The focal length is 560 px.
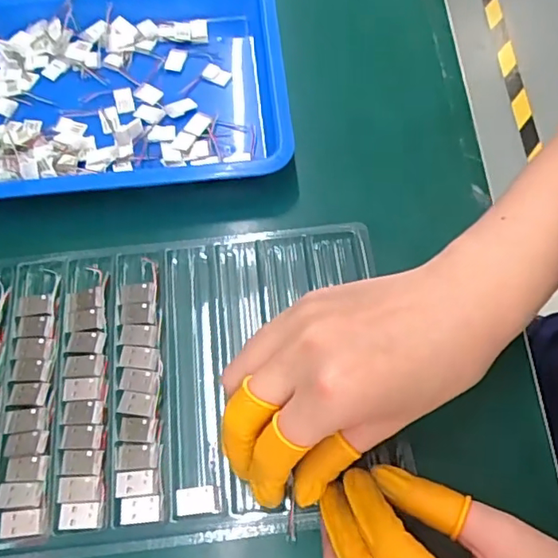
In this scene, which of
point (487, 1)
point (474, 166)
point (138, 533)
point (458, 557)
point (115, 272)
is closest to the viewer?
point (458, 557)

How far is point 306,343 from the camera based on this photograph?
0.22 m

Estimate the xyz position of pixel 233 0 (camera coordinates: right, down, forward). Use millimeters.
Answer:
(-32, -199, 403)

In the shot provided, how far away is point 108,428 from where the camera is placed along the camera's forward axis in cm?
28.2

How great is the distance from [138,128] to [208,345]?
15.3cm

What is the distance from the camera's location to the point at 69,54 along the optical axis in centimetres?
39.5

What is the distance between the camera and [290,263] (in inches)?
12.95

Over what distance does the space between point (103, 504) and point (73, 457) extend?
28 millimetres

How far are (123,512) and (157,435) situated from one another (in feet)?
0.12

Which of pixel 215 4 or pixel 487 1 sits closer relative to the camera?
pixel 215 4

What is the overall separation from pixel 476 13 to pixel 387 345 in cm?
156.7

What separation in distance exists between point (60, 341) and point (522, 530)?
24.1cm

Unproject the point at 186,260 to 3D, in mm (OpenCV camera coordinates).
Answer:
(-53, -10, 323)

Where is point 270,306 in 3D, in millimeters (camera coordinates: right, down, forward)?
(-5, 16, 325)

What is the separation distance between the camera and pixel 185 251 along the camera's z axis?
32.4 centimetres

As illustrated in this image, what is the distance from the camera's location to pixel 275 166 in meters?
0.33

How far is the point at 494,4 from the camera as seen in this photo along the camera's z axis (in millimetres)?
1500

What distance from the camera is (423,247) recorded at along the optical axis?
1.156ft

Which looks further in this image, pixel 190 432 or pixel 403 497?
pixel 190 432

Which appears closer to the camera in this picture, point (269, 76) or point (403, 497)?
point (403, 497)

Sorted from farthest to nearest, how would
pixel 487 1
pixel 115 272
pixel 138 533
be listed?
pixel 487 1 > pixel 115 272 > pixel 138 533

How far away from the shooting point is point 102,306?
12.20 inches

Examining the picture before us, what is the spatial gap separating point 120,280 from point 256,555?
0.16 meters
